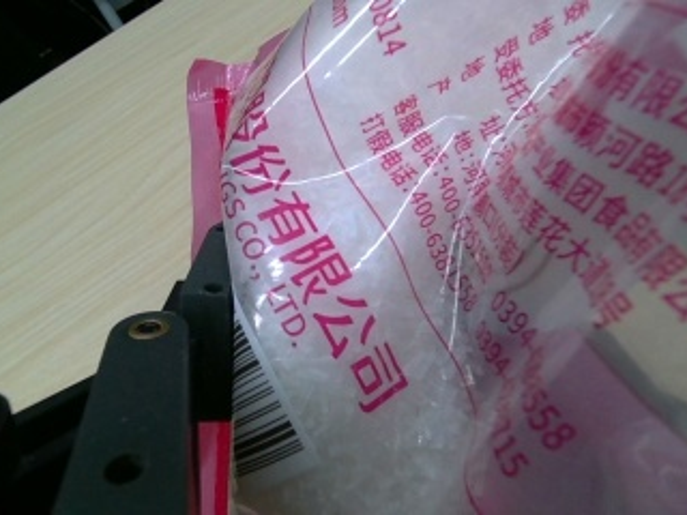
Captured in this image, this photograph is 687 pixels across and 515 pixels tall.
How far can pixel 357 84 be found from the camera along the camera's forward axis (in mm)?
90

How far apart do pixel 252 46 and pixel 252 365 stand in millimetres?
327

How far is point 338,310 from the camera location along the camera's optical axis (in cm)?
8.2

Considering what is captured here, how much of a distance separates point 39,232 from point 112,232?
6.0 centimetres

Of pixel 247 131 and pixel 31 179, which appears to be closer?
pixel 247 131

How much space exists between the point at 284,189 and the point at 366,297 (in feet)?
0.084

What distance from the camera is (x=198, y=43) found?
0.371 meters

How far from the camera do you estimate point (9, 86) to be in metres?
1.269

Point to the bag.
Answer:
[447, 267]

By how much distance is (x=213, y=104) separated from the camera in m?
0.132

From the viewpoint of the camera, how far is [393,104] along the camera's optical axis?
9.1 centimetres

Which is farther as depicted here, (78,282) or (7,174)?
(7,174)

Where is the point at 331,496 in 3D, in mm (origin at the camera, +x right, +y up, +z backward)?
(-2, -39, -75)

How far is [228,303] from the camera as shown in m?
0.079

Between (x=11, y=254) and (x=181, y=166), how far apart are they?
123 millimetres

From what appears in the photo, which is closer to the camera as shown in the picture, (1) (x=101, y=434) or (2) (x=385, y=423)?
(1) (x=101, y=434)

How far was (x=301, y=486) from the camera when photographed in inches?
2.98

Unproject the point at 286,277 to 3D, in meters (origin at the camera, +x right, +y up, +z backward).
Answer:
(-0.010, -0.004, -0.083)
